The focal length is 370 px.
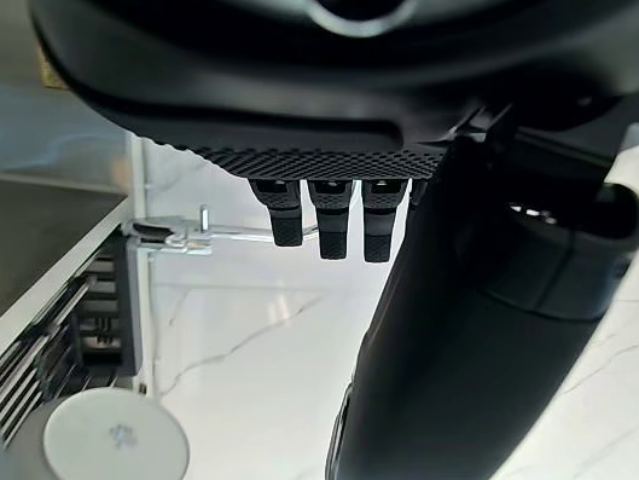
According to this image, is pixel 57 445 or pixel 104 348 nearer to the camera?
pixel 57 445

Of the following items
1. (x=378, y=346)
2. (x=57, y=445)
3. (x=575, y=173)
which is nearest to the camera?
(x=575, y=173)

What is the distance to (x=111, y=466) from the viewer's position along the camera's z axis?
0.373 m

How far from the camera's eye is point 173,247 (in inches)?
21.00

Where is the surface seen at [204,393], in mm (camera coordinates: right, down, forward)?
(-234, 316, 773)

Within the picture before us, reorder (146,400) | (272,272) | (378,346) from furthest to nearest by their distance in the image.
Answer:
(272,272) → (146,400) → (378,346)

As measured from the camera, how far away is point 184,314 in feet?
2.309

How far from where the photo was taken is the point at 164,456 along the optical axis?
1.342 ft

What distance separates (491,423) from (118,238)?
505mm

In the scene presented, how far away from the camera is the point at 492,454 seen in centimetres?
7.0

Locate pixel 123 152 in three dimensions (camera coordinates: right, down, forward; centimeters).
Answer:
(-25.2, -11.3, 50.4)

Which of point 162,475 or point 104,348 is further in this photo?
point 104,348

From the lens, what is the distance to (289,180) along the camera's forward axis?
134 mm

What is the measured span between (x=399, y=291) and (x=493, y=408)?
1.09 inches

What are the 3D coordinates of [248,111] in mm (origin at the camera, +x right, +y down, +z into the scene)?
(-12, -22, 64)

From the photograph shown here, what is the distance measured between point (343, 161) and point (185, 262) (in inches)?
24.39

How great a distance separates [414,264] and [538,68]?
0.115 feet

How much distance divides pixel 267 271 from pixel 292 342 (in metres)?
0.176

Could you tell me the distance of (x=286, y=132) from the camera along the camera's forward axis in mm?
68

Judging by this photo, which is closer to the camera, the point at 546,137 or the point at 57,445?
the point at 546,137

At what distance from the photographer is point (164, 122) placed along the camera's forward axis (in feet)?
0.227

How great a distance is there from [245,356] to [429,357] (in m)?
0.750

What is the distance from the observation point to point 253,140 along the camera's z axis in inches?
2.87
